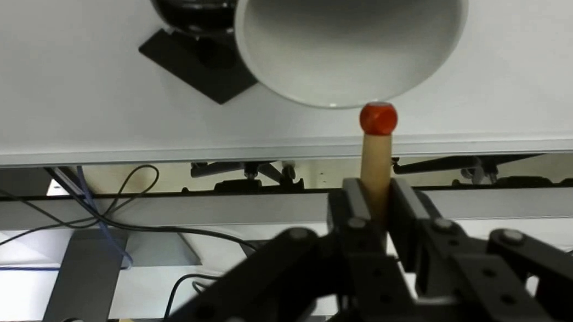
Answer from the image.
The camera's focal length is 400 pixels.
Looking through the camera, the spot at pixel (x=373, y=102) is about 158 millimeters away.
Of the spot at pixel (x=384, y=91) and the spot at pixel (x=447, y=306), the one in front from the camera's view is the spot at pixel (x=447, y=306).
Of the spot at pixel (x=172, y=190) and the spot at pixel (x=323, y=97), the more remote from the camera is the spot at pixel (x=172, y=190).
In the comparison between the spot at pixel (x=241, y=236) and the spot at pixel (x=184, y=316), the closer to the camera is the spot at pixel (x=184, y=316).
